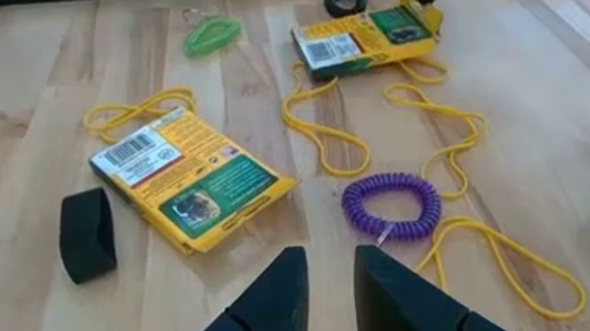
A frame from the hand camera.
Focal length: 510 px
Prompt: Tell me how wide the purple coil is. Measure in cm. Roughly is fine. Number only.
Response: 6

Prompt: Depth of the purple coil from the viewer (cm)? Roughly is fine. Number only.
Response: 27

